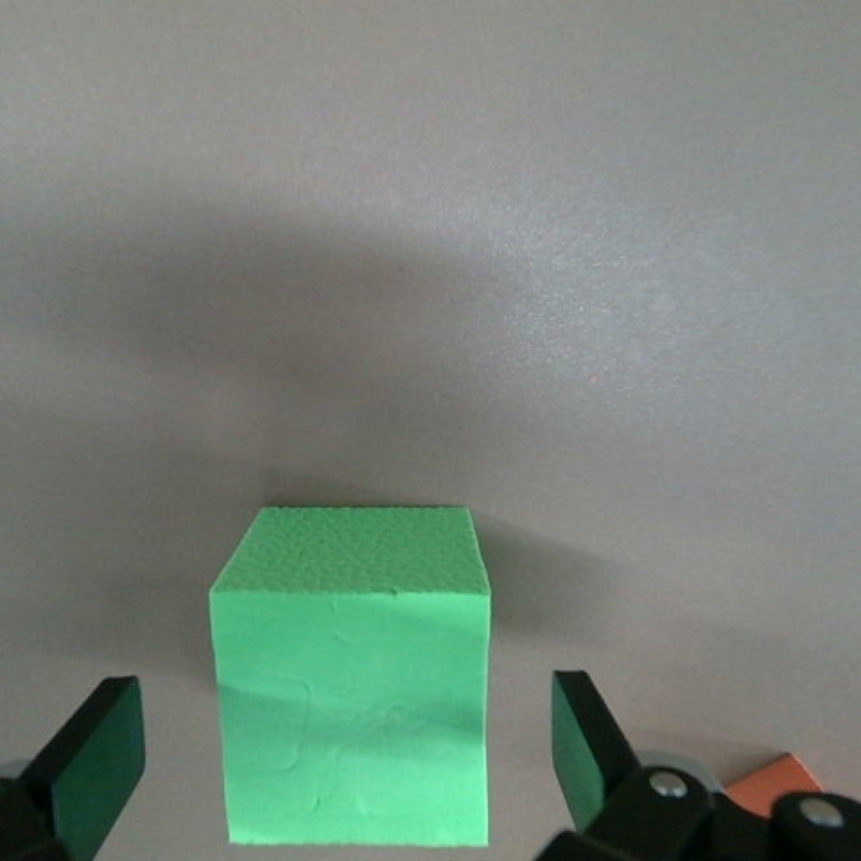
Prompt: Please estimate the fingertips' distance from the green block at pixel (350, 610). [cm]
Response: 2.9 centimetres.

